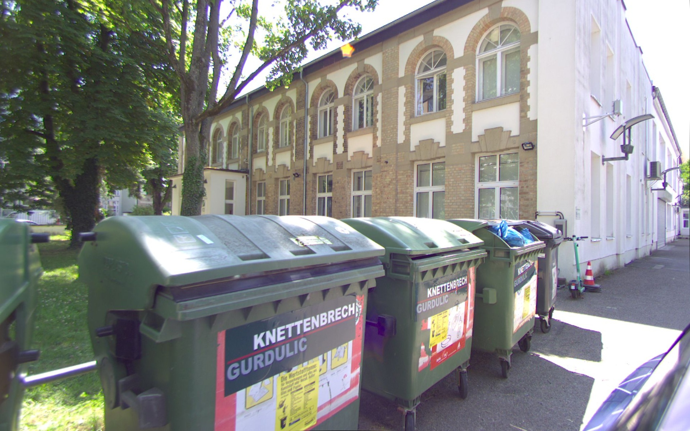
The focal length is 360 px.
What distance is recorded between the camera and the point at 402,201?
11.7 meters

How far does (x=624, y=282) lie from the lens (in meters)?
8.61

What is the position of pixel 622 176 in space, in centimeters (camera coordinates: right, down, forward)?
(930, -112, 1174)

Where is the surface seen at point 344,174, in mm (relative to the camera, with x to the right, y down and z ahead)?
(160, -1364, 13718)

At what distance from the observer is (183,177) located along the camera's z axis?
401 inches

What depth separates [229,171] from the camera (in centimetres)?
1830

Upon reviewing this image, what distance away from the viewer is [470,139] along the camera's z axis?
10.1m

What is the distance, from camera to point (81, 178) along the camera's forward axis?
45.8 ft

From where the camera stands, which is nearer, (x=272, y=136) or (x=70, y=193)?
(x=70, y=193)

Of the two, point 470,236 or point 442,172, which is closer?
point 470,236

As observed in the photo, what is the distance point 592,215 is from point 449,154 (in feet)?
14.2

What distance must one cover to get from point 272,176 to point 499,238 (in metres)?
15.0

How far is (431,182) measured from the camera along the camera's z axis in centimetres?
1127

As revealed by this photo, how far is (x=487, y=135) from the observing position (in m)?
9.65

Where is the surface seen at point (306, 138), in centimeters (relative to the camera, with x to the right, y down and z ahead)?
(-148, -301, 1540)

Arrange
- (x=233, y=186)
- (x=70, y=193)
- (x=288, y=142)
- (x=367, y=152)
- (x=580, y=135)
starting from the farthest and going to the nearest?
(x=233, y=186) > (x=288, y=142) > (x=70, y=193) > (x=367, y=152) > (x=580, y=135)

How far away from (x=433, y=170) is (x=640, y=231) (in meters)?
10.3

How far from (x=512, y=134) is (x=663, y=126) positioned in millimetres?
21757

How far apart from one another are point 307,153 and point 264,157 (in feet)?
11.6

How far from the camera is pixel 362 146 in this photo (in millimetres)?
13164

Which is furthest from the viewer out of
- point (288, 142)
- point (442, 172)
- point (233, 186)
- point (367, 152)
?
point (233, 186)

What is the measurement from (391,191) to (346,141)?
2976mm

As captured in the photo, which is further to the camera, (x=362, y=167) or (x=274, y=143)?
(x=274, y=143)
